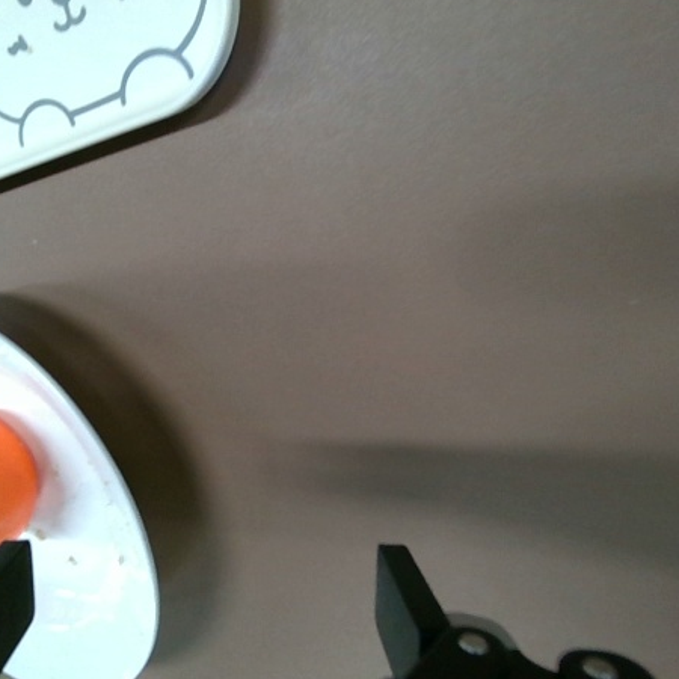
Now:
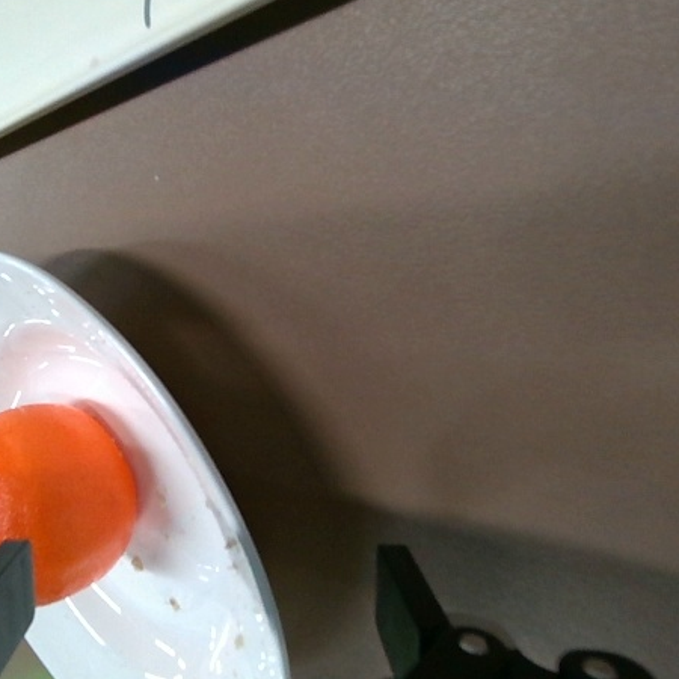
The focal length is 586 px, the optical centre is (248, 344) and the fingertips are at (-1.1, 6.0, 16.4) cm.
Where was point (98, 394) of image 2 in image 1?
[0, 402]
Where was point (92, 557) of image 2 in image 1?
[5, 521]
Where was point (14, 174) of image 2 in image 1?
out of view
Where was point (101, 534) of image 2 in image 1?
[12, 505]
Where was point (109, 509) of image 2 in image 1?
[16, 485]
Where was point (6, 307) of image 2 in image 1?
out of view
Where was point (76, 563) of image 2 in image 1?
out of view
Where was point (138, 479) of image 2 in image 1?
[36, 463]
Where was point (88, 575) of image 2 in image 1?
[3, 538]
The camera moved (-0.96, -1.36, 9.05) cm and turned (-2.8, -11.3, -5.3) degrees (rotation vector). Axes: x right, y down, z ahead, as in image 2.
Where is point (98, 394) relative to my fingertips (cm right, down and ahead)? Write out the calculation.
Same point in image 1: (0, 402)
Lens distortion: small
Corrected for the turn = (0, 402) rotated by (2.8, 11.3, 5.3) degrees = (125, 354)
Shift in y = 354 - 394 = -40 px
Pixels from centre = 354 - 344 = 10 px
Depth = (focal length * move down - pixels from centre * move ahead) / shift = (586 * (-1.36) - 10 * 9.05) / (-40) = (-796.96 - 90.5) / (-40) = -887.46 / (-40) = 22.2 cm
Right of the camera = (x - centre x) * depth / focal length = (98 - 248) * 22.2 / 586 = -5.7 cm
Down from the camera = (y - centre y) * depth / focal length = (394 - 344) * 22.2 / 586 = 1.9 cm
From the fingertips = (right, down, depth) - fingertips = (-5.7, 1.9, 22.2) - (-1.1, 6.0, 16.4) = (-4.6, -4.1, 5.8) cm
If I closed now, would that point be between the fingertips? no
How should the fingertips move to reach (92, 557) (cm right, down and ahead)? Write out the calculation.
Same point in image 1: (5, 521)
Lens distortion: small
Corrected for the turn = (5, 521) rotated by (2.8, 11.3, 5.3) degrees = (121, 464)
Shift in y = 464 - 557 = -93 px
Pixels from centre = 464 - 344 = 120 px
Depth = (focal length * move down - pixels from centre * move ahead) / shift = (586 * (-1.36) - 120 * 9.05) / (-93) = (-796.96 - 1086) / (-93) = -1882.96 / (-93) = 20.2 cm
Right of the camera = (x - centre x) * depth / focal length = (92 - 248) * 20.2 / 586 = -5.4 cm
Down from the camera = (y - centre y) * depth / focal length = (557 - 344) * 20.2 / 586 = 7.3 cm
From the fingertips = (right, down, depth) - fingertips = (-5.4, 7.3, 20.2) - (-1.1, 6.0, 16.4) = (-4.3, 1.3, 3.8) cm
If I closed now, would that point be between the fingertips? no
